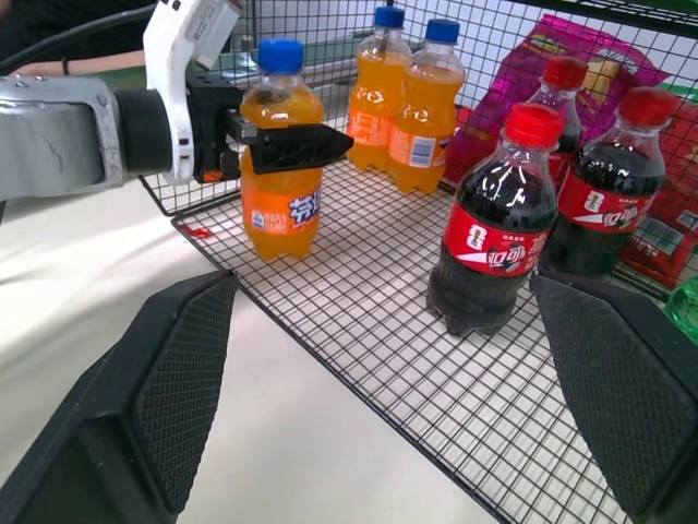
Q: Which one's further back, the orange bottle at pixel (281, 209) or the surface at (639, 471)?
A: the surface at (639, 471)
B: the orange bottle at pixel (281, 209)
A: B: the orange bottle at pixel (281, 209)
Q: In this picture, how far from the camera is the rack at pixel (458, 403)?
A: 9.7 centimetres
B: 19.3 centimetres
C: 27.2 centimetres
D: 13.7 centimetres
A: C: 27.2 centimetres
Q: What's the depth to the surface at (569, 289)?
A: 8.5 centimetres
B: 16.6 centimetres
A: A: 8.5 centimetres
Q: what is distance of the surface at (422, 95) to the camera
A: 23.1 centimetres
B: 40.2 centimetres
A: B: 40.2 centimetres
